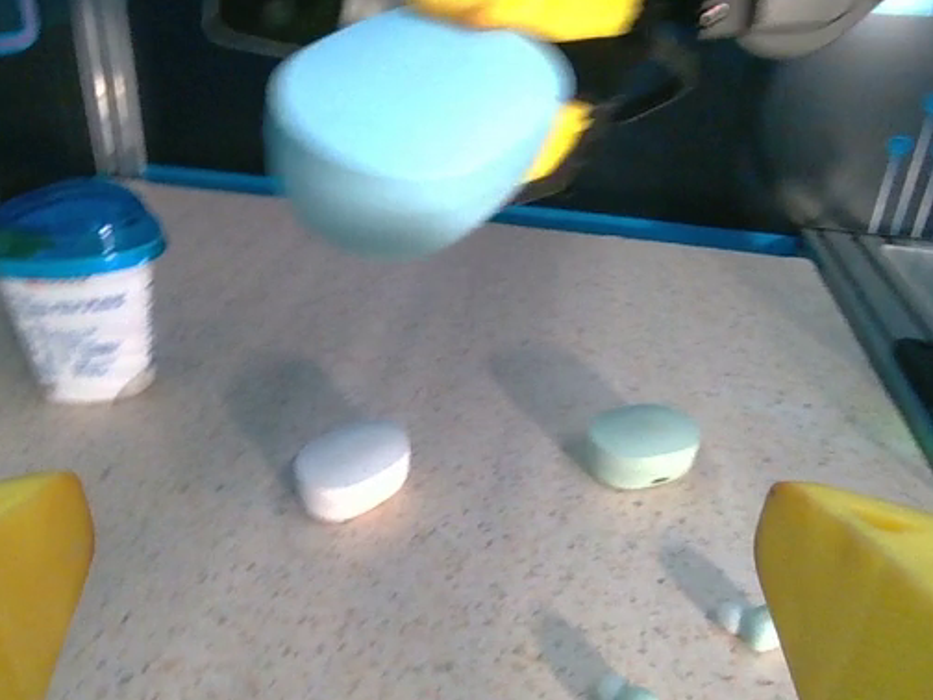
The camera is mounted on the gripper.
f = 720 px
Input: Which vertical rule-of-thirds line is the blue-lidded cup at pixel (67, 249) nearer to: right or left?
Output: Left.
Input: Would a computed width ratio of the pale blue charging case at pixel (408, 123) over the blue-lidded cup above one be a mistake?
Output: Yes.
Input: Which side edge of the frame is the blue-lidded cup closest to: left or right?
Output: Left.
